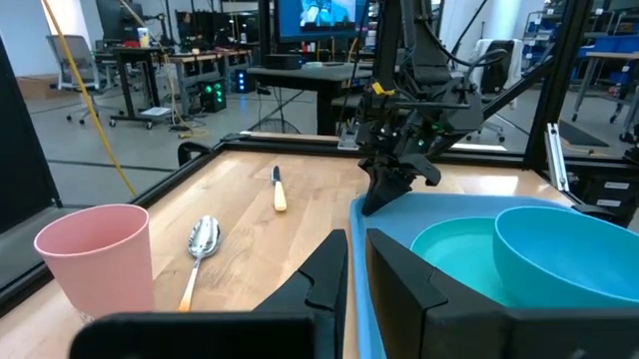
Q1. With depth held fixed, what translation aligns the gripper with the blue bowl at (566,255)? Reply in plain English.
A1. 26.5 cm right and 14.5 cm down should do it.

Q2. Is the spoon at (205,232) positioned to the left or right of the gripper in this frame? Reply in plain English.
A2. Pretty sure it's left.

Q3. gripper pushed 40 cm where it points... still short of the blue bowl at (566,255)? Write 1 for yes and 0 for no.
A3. 0

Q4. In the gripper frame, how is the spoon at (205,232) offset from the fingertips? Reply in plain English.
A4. Measured from the fingertips in the end effector's frame, the spoon at (205,232) lies 16.5 cm left, 15.1 cm down and 28.0 cm forward.

